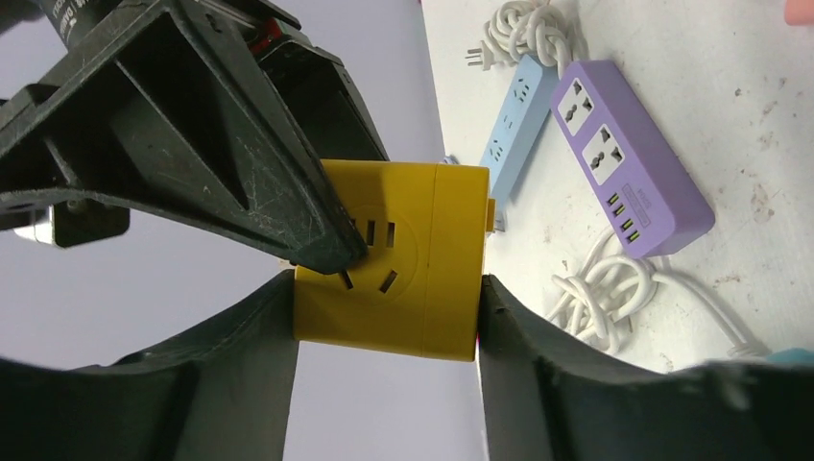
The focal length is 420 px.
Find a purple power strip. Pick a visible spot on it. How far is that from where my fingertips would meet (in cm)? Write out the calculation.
Where the fingertips would meet: at (390, 283), depth: about 14.9 cm
Purple power strip: at (657, 208), depth: about 26.2 cm
Ahead = object depth - fingertip depth = 26.2 - 14.9 = 11.3 cm
Right of the fingertips: about 16.6 cm
Down from the fingertips: about -3.4 cm
Total distance = sqrt(ahead^2 + right^2 + down^2) = sqrt(11.3^2 + 16.6^2 + (-3.4)^2) = 20.4 cm
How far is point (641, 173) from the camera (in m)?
0.272
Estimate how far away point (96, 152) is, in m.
0.124
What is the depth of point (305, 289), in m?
0.130
